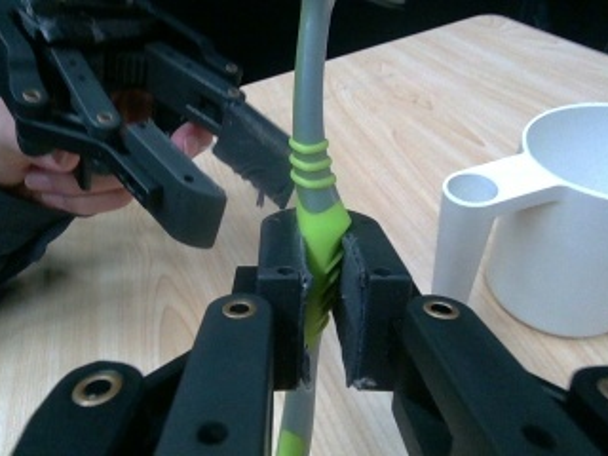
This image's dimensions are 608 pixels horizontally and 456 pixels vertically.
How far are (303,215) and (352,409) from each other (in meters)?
0.15

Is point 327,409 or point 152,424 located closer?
point 152,424

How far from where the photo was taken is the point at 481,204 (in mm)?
166

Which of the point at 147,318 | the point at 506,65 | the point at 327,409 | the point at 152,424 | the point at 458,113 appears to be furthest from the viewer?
the point at 506,65

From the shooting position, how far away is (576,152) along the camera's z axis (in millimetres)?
219

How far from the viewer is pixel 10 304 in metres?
0.28

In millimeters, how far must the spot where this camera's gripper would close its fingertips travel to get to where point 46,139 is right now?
89

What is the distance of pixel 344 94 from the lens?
44.3 cm

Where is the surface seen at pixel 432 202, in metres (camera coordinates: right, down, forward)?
(0.094, -0.019, 0.311)

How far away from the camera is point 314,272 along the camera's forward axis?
92 millimetres

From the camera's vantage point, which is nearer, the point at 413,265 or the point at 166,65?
the point at 166,65

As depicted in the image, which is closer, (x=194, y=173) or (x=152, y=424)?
(x=152, y=424)

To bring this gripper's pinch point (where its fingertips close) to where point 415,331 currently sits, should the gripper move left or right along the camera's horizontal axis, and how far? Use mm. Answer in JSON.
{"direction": "right", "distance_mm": 17}

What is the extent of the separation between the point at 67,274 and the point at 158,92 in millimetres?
192

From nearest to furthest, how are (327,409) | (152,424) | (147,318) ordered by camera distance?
(152,424) < (327,409) < (147,318)

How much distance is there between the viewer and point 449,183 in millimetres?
177

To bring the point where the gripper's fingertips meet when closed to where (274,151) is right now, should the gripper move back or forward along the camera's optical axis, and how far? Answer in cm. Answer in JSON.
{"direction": "forward", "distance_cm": 3.5}

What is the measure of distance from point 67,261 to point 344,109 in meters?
0.29

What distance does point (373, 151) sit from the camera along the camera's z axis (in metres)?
0.36

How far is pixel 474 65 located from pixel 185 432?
494mm

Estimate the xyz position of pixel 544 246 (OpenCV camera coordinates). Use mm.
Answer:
(107, 8, 191)

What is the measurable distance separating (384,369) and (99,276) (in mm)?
268

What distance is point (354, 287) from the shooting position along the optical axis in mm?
82

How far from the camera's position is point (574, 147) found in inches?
8.57

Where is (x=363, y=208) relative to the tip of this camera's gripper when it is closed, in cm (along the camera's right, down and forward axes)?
(4.4, -2.1, 20.2)

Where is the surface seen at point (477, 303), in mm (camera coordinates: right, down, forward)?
(100, 44, 247)
